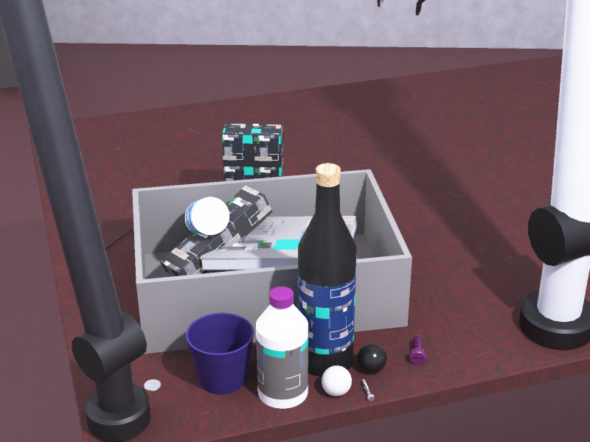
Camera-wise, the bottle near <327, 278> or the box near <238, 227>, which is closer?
The bottle
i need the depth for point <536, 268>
1.57 m
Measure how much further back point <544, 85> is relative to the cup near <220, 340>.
0.81 m
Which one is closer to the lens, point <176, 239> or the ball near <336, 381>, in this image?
The ball near <336, 381>
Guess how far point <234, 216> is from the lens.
1.48 m
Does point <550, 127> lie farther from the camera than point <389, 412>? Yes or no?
Yes
